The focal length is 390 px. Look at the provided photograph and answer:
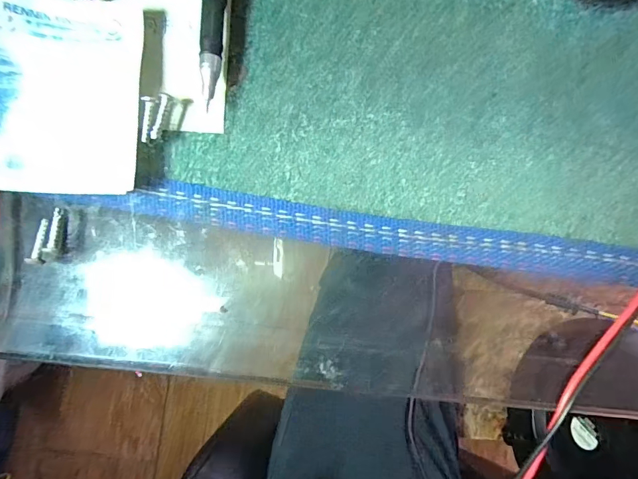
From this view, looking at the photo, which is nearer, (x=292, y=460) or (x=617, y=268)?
(x=617, y=268)

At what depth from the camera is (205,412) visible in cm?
81.8

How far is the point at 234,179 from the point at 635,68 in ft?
0.536

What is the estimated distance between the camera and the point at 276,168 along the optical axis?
0.494ft

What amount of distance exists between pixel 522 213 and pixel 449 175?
0.033 meters

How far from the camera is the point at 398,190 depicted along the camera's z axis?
152mm

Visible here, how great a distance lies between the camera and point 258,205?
0.151m

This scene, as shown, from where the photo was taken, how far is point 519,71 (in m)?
0.151

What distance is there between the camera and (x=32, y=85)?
0.443ft

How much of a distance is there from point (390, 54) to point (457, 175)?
0.054 m

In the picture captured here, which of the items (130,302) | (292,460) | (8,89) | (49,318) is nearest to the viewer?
(8,89)

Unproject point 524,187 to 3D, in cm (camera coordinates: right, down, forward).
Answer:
(8.1, -2.0, 15.2)

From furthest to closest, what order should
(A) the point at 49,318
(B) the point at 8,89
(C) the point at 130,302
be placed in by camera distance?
(C) the point at 130,302 → (A) the point at 49,318 → (B) the point at 8,89

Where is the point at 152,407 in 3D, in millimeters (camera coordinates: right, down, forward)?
(-346, 350, 806)

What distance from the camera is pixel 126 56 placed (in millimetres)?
139

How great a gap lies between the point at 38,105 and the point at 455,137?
15.2 cm

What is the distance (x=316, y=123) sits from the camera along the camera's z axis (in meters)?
0.150

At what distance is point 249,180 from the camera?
15.1 cm

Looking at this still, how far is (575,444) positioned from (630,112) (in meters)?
0.321

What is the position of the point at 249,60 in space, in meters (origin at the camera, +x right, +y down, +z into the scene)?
(-0.027, -0.070, 0.151)

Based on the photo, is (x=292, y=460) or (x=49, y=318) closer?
(x=49, y=318)

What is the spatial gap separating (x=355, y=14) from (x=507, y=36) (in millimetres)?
60
